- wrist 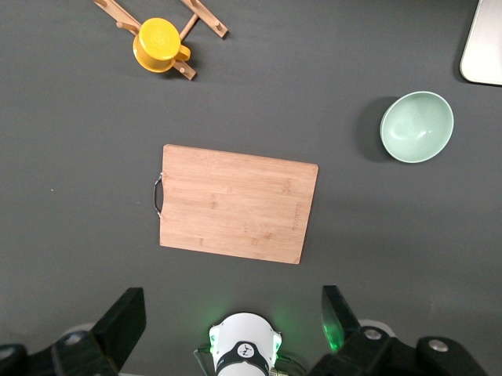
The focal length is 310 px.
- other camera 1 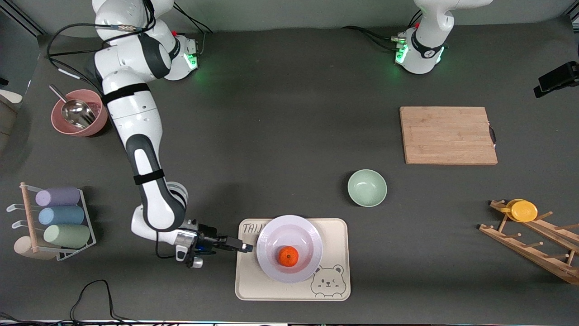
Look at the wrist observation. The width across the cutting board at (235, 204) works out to 0.328 metres.
